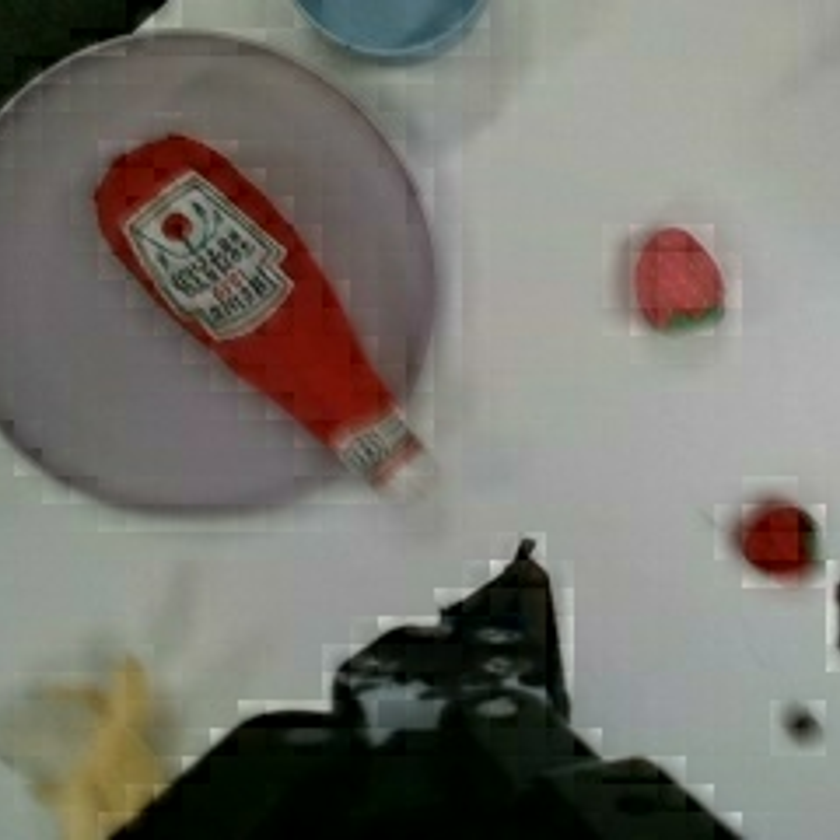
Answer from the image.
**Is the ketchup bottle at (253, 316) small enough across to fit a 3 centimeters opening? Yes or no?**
no

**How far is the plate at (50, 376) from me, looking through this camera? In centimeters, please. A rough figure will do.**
About 54 centimeters from the camera.

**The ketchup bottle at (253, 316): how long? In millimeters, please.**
Estimated 212 millimeters.

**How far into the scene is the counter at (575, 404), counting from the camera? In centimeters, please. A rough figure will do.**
Maybe 55 centimeters.

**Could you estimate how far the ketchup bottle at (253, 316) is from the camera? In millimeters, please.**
It's about 511 millimeters away.

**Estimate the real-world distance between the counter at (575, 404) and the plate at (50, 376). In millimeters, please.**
Somewhere around 265 millimeters.

